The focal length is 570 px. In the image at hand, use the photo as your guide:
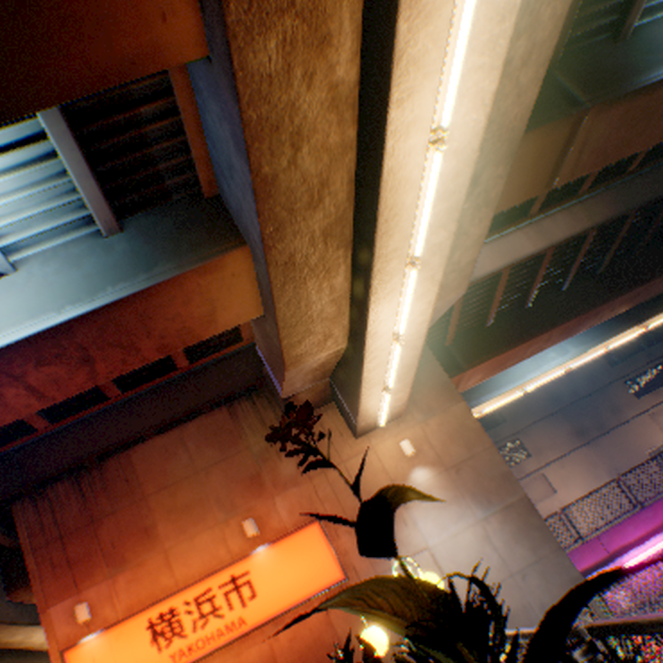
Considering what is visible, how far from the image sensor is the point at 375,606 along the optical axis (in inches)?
79.7

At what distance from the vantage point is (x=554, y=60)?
11.3 m

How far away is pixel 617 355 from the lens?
4582 cm

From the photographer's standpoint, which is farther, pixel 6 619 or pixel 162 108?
pixel 6 619

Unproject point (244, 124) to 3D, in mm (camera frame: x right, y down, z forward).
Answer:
(-946, -2236, 6399)

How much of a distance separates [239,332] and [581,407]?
35.6 metres

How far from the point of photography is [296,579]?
45.0 feet

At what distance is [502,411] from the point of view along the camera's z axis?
140 ft

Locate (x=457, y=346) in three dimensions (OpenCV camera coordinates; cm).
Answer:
(465, 62, 2112)

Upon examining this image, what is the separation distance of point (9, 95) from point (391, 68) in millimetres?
3810

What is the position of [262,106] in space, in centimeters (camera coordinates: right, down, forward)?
(-74, -240, 633)

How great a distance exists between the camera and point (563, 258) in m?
20.9

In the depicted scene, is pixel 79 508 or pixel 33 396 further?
pixel 79 508

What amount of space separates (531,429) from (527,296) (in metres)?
23.6

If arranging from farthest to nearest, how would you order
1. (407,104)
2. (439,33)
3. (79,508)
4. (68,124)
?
(79,508) → (68,124) → (407,104) → (439,33)

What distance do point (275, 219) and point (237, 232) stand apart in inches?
73.2

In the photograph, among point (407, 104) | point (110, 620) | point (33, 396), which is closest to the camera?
point (407, 104)

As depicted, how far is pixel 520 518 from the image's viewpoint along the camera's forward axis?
1461cm

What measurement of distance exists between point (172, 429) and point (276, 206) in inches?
394

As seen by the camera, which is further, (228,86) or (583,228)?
(583,228)

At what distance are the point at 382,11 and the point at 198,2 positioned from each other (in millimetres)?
1894

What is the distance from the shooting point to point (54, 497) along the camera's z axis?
14945mm

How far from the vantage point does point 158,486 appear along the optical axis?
15.1 meters
